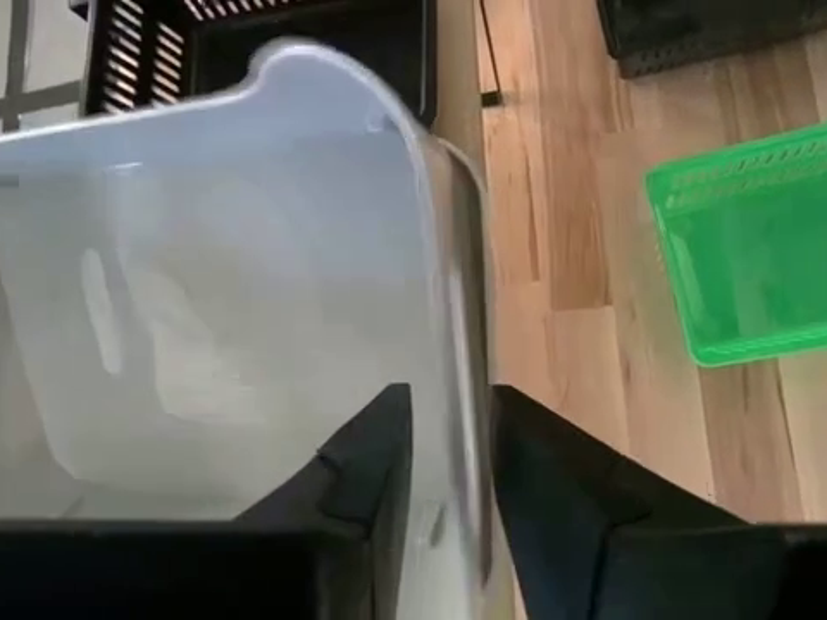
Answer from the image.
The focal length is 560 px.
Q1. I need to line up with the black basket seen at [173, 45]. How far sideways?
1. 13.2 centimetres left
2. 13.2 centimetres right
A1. 1. 13.2 centimetres left

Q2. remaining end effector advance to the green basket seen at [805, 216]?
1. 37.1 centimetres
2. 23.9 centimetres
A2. 2. 23.9 centimetres

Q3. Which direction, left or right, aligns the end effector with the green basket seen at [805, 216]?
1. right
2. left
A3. 1. right

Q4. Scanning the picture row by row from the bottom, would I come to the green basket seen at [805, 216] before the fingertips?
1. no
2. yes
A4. 1. no

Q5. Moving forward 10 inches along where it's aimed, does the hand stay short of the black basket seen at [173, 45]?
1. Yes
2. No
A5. 2. No

